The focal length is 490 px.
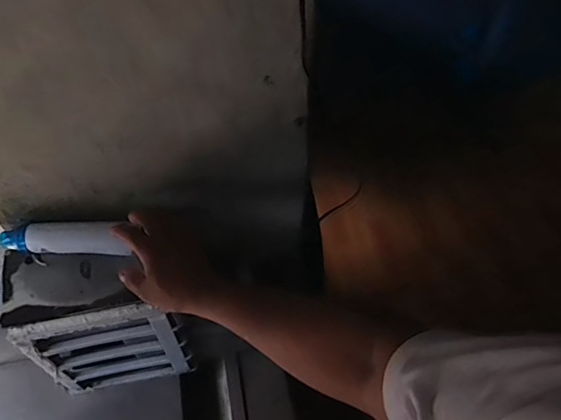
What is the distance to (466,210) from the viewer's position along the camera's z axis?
159.1 cm

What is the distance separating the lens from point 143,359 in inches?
30.26

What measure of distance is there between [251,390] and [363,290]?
0.85 meters

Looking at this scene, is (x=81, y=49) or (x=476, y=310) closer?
(x=81, y=49)

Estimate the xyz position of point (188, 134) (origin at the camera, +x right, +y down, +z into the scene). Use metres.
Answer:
(-0.113, -0.093, 0.596)

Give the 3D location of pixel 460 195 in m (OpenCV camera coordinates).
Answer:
(0.577, -0.048, 1.588)

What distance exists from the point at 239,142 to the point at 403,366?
0.36 metres

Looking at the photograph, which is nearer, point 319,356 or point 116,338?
point 319,356

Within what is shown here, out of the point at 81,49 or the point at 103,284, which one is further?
the point at 103,284

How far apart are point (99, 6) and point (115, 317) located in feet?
1.25

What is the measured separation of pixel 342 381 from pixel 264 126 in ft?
1.05

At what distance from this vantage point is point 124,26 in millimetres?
455

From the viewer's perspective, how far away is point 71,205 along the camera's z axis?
0.66 m

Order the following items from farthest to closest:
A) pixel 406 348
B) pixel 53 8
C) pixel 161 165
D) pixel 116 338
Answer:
pixel 116 338
pixel 161 165
pixel 53 8
pixel 406 348

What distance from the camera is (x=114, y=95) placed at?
513mm

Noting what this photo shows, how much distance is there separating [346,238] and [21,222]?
1103mm

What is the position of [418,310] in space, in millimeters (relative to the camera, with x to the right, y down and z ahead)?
(445, 325, 1590)

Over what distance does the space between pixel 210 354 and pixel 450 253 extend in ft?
3.30

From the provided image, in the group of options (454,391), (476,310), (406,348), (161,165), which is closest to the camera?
(454,391)

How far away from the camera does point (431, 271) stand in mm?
1592

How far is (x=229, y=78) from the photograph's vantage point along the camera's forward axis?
1.768ft

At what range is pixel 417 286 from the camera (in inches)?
62.88

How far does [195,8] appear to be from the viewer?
1.518 feet
